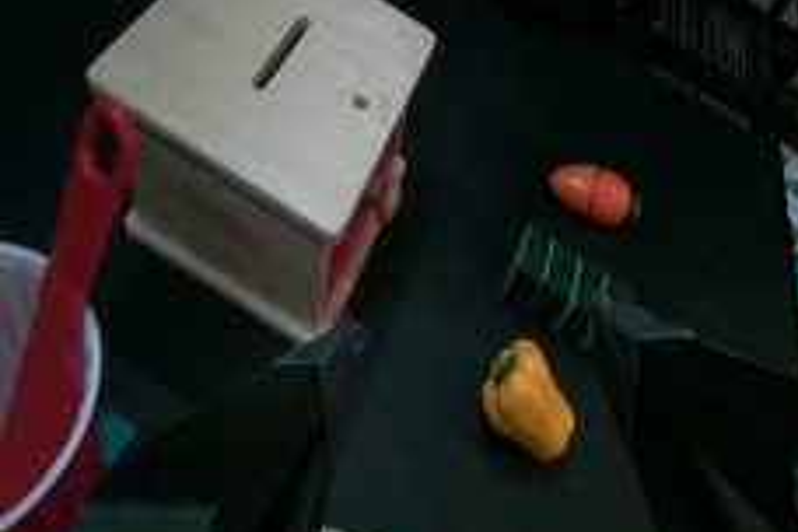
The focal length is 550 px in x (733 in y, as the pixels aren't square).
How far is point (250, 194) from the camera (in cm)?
30.6
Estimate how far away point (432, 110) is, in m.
0.515
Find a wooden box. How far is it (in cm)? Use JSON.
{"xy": [267, 92], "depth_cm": 33.1}
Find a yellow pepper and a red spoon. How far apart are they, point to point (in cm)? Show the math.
Yellow pepper: at (523, 400), depth: about 35.9 cm
Red spoon: at (43, 414), depth: about 23.5 cm
Gap in the image plane: about 22.4 cm
Depth gap = 35.9 - 23.5 = 12.4 cm
Total distance = sqrt(gap in the image plane^2 + depth gap^2) = sqrt(22.4^2 + 12.4^2) = 25.6 cm
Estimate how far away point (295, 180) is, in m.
0.311
